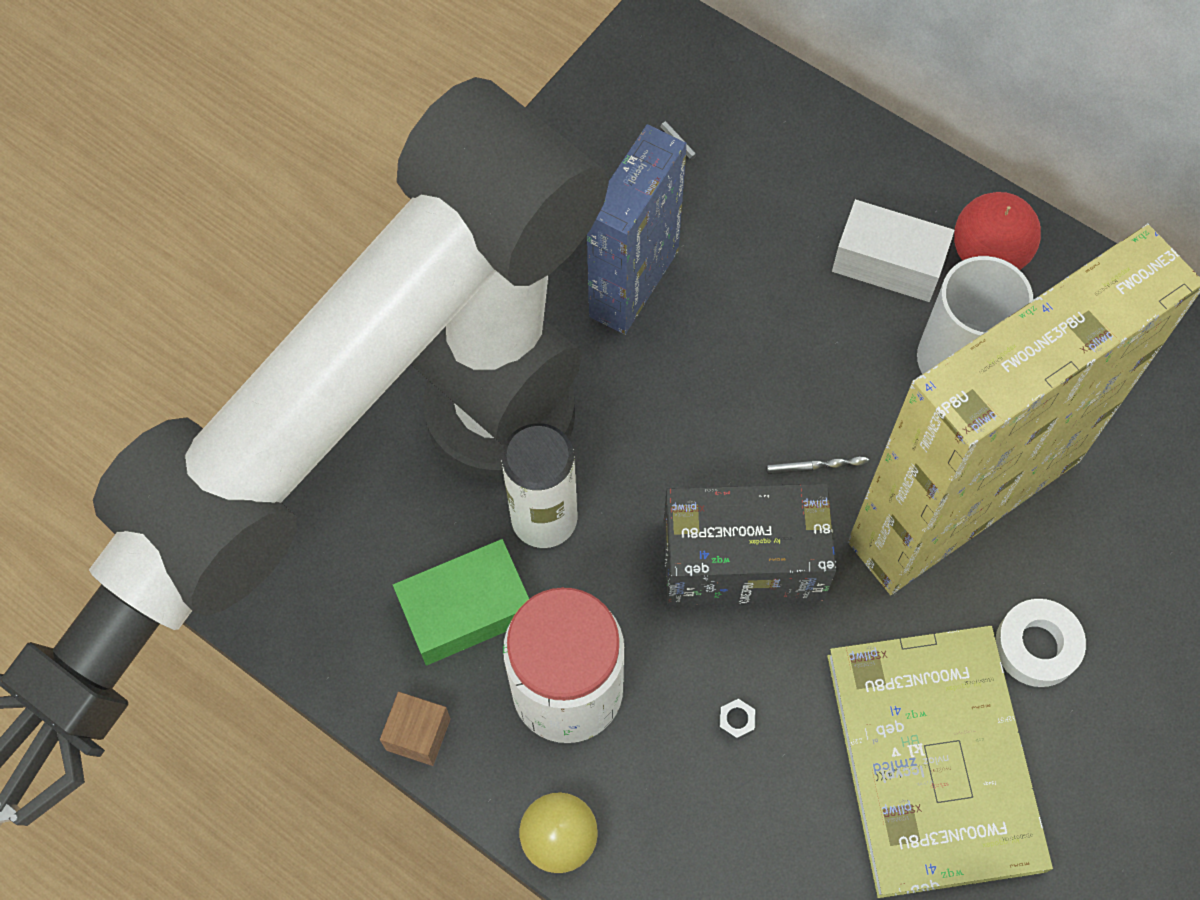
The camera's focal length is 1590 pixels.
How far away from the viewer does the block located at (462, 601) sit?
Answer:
1.22 meters
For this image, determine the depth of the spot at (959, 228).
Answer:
1.33 meters
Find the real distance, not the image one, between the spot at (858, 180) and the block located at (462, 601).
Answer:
0.52 meters
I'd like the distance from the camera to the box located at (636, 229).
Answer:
1.21 meters
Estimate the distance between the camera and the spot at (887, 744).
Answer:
1.19 meters
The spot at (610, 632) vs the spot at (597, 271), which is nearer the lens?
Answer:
the spot at (610, 632)
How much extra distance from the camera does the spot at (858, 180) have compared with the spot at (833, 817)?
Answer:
0.22 meters
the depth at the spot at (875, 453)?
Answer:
1.30 meters
